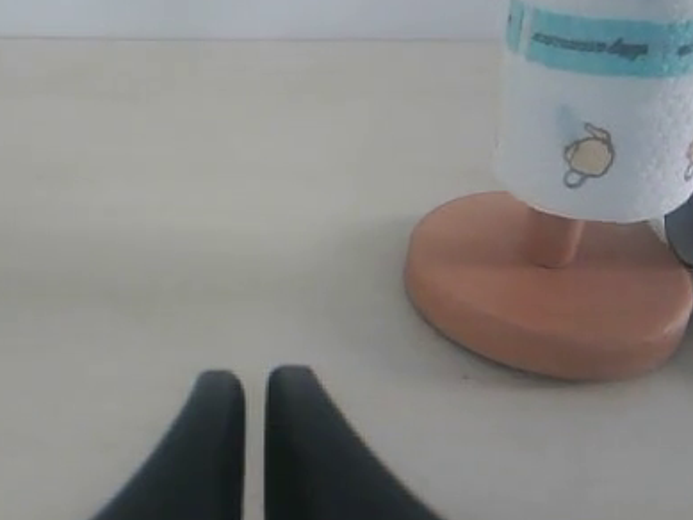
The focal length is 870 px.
Q1. Find the depth of the surface at (24, 360).
A1. 37.0 cm

Q2. Depth of the surface at (606, 467) from the viewer?
A2. 35.6 cm

Q3. Any idea how far the surface at (663, 332) is from the surface at (24, 360)?
A3. 27.8 cm

Q4. The surface at (444, 376): less than 96 cm from camera? (Y/N)
A4. Y

Q5. 99 cm — is the surface at (663, 332) closer than that to the camera? (Y/N)
A5. Y

Q6. Depth of the surface at (100, 273) from the viewer?
A6. 42.3 cm

Q7. More than 40 cm between the camera and the surface at (186, 102)? (Y/N)
A7. Y

